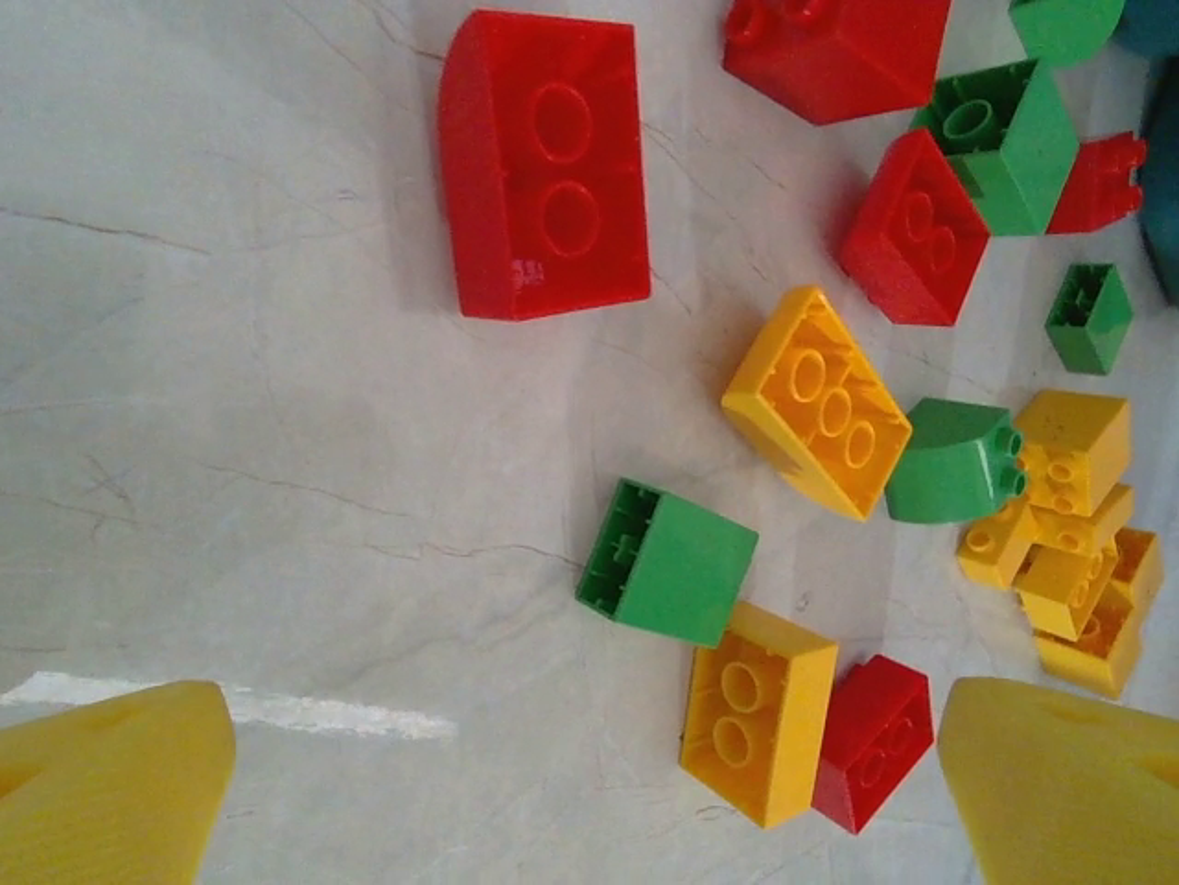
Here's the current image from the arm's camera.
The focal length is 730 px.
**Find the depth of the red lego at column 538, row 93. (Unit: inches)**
Roughly 4.7 inches.

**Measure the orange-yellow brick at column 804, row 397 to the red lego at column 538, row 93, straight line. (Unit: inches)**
Roughly 3.8 inches.

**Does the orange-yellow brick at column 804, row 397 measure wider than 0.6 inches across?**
Yes.

